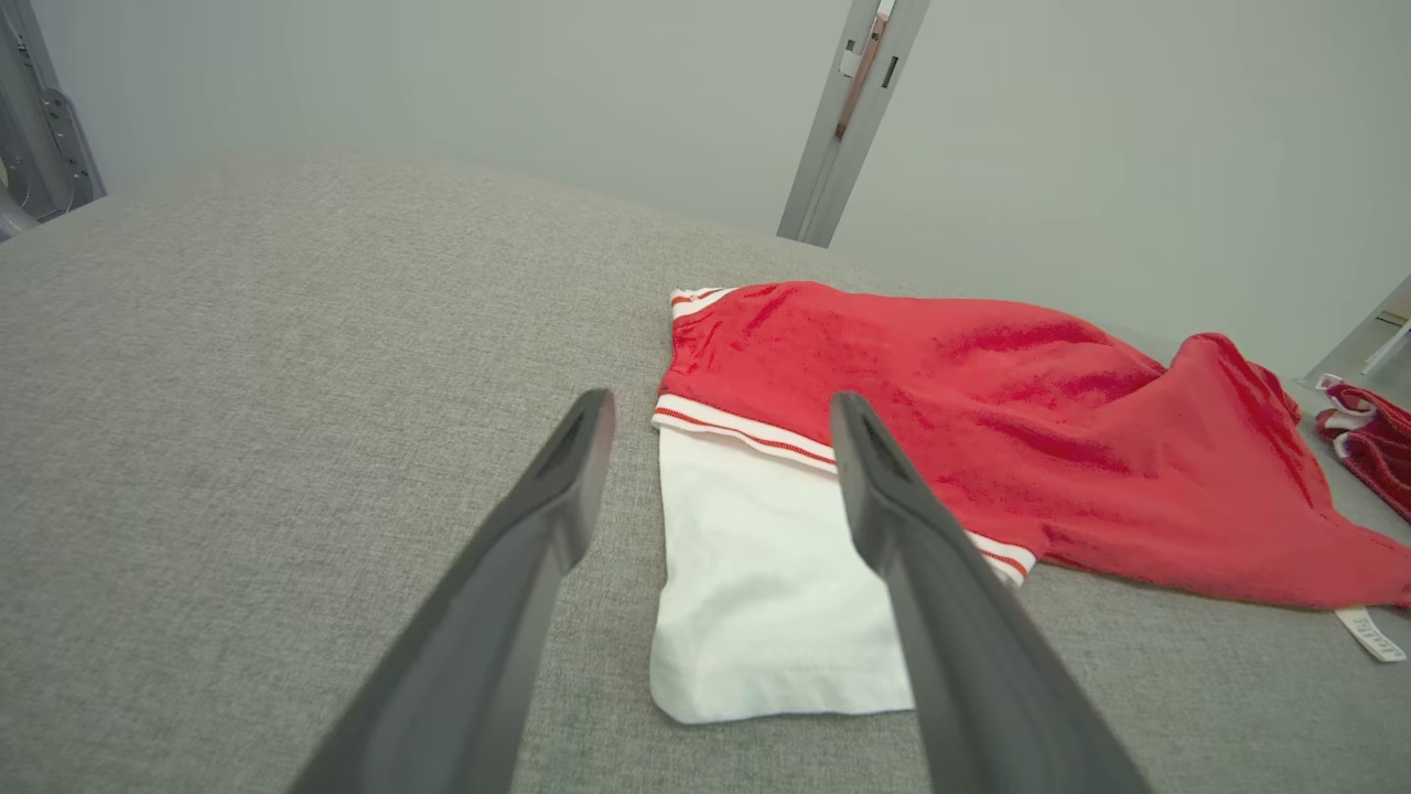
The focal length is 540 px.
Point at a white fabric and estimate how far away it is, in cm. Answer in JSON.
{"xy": [776, 643], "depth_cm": 16.5}
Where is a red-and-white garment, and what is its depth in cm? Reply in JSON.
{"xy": [1124, 467], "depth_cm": 26.0}
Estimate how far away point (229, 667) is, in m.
0.137
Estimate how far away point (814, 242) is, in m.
0.769
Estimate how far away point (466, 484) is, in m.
0.190
